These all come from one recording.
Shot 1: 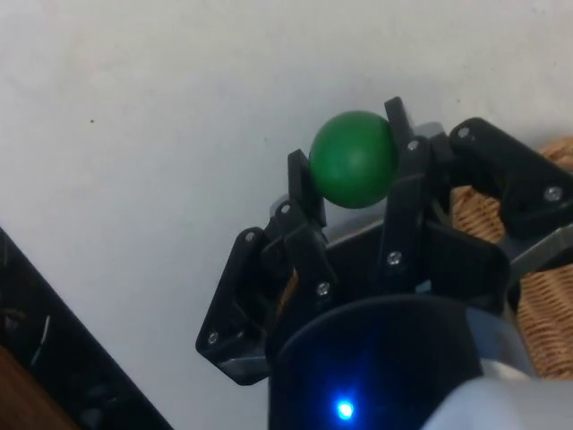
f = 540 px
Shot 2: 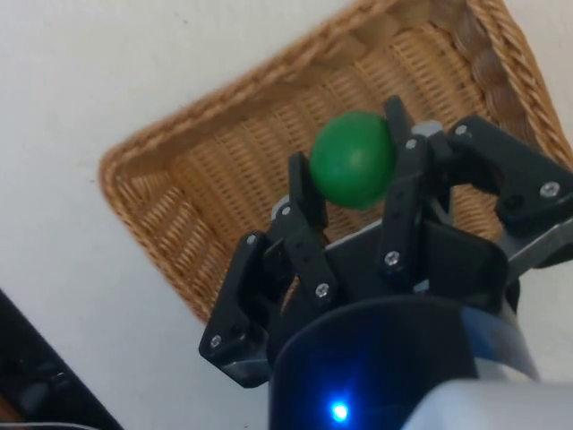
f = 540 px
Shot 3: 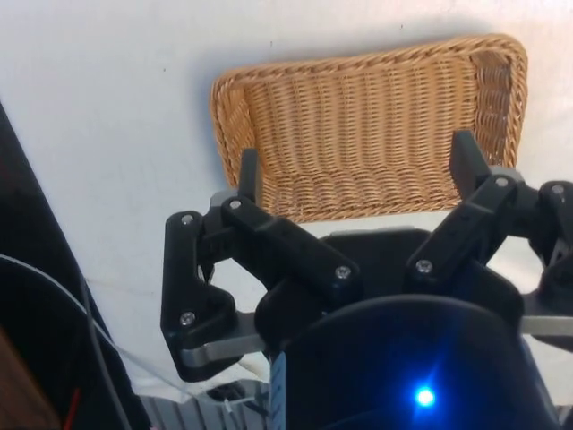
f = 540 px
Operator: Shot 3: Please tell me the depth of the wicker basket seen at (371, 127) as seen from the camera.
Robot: The wicker basket seen at (371, 127) is at a depth of 593 millimeters.
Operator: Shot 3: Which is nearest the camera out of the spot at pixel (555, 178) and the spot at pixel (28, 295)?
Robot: From the camera's viewpoint, the closer of the spot at pixel (555, 178) and the spot at pixel (28, 295) is the spot at pixel (555, 178).
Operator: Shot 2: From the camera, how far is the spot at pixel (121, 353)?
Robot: From the lens, the spot at pixel (121, 353) is about 594 millimeters away.
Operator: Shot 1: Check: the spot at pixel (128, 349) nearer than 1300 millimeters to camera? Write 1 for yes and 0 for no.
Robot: 1
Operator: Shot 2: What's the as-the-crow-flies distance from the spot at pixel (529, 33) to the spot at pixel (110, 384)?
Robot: The segment joining the spot at pixel (529, 33) and the spot at pixel (110, 384) has a length of 545 millimeters.
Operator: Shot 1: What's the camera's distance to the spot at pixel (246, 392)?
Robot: The z-distance from the camera to the spot at pixel (246, 392) is 603 millimeters.
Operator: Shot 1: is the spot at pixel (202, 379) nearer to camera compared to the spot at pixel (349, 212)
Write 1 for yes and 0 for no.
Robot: 0
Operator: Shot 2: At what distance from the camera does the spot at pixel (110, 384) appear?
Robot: In camera coordinates, the spot at pixel (110, 384) has a depth of 627 millimeters.
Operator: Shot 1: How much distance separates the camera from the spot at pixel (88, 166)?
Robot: The spot at pixel (88, 166) has a depth from the camera of 484 millimeters.
